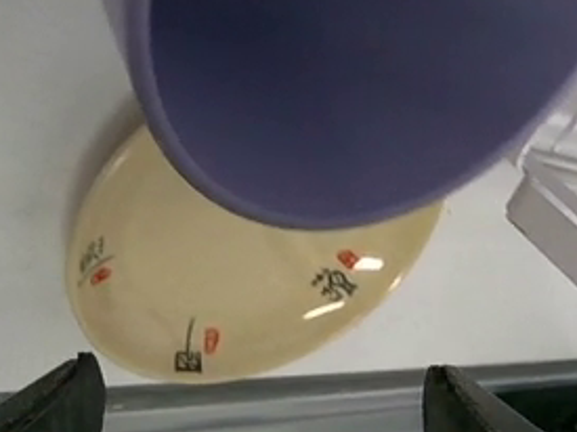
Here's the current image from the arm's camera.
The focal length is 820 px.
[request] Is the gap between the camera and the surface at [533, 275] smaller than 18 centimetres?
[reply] no
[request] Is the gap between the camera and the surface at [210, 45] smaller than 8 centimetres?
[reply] no
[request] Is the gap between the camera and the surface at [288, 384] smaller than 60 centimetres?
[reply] yes
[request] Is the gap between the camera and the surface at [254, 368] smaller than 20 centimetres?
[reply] no
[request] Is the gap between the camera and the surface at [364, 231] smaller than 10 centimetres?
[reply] no
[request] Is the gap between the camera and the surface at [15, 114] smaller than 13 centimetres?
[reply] no
